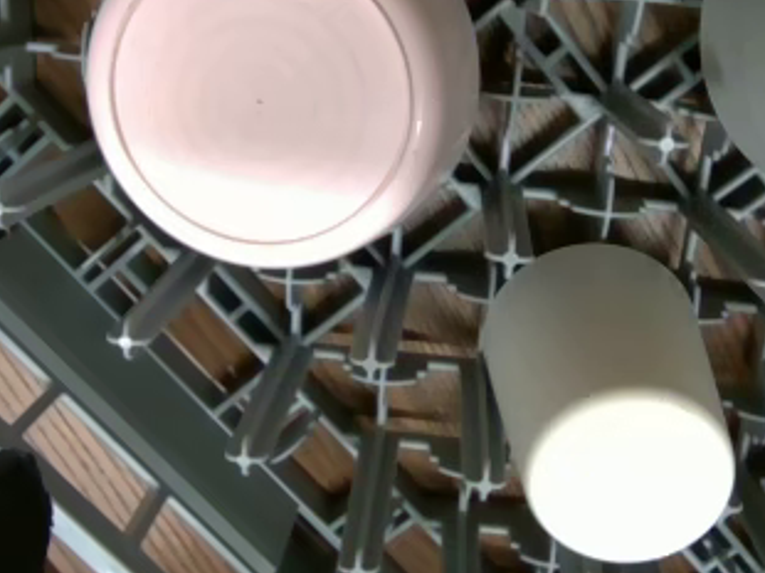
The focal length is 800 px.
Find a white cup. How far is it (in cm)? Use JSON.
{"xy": [598, 369], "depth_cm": 21.6}
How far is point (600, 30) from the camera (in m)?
0.282
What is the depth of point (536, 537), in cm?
33.4
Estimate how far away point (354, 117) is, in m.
0.210
